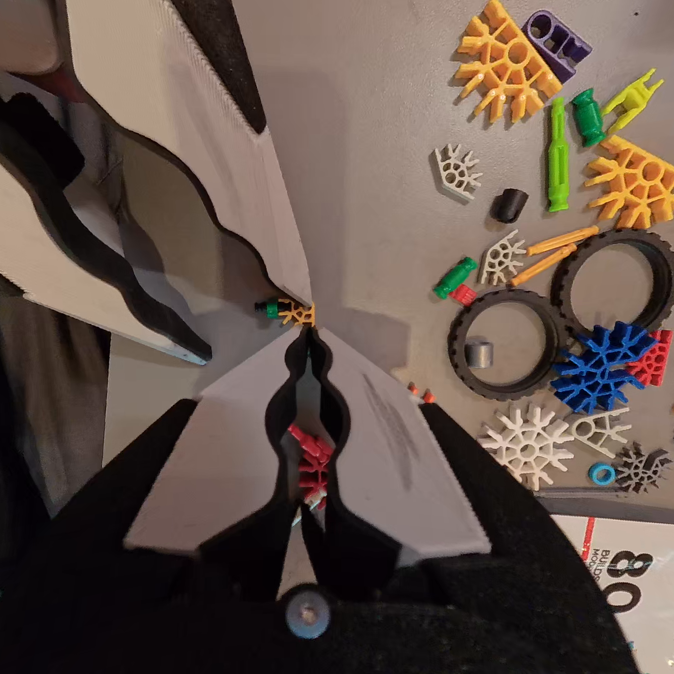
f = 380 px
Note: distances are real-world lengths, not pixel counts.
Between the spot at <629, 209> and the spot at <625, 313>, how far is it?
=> 39 millimeters.
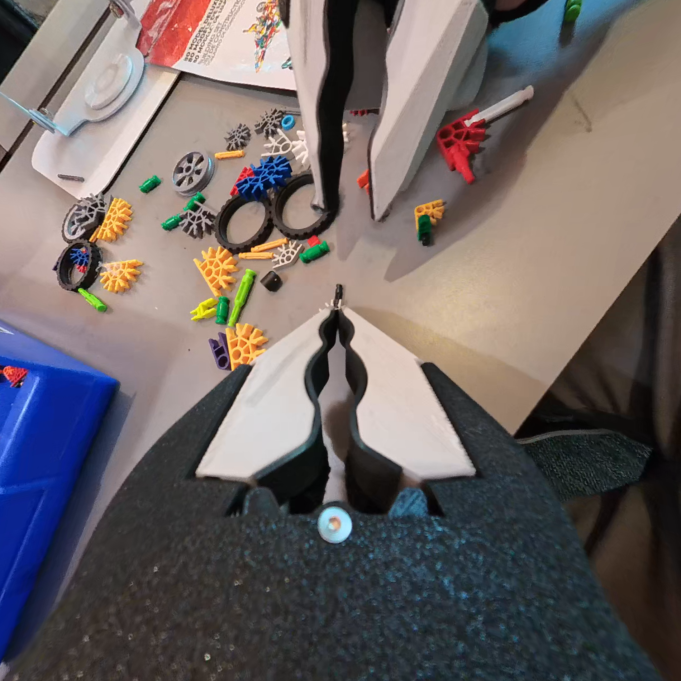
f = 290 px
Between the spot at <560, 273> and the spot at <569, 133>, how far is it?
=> 72 millimeters.
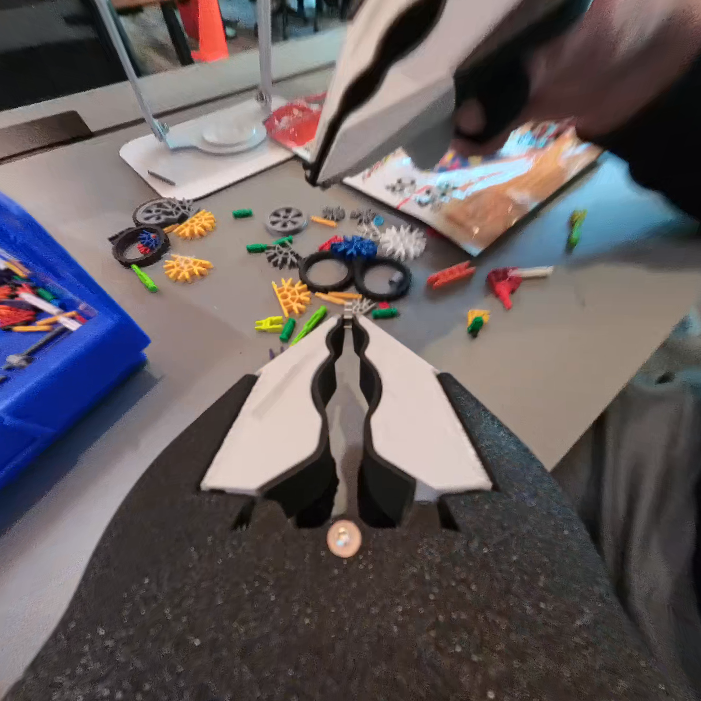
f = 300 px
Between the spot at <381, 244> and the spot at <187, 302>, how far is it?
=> 162 millimeters.
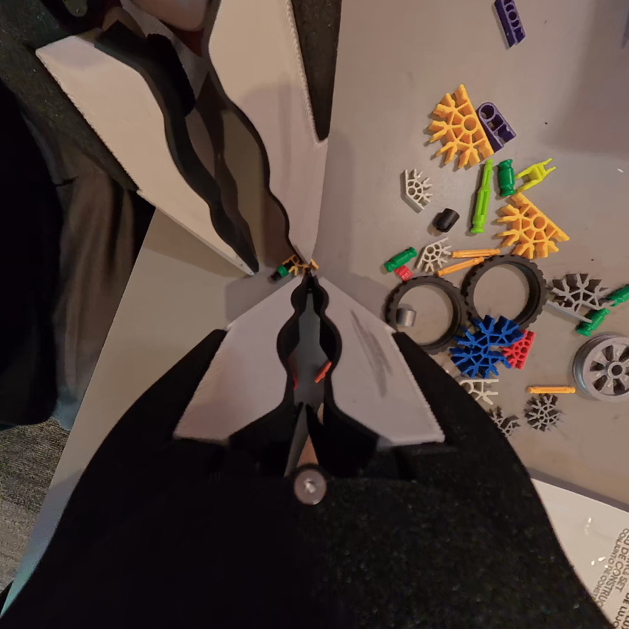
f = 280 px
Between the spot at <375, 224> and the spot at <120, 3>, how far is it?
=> 126 millimeters.
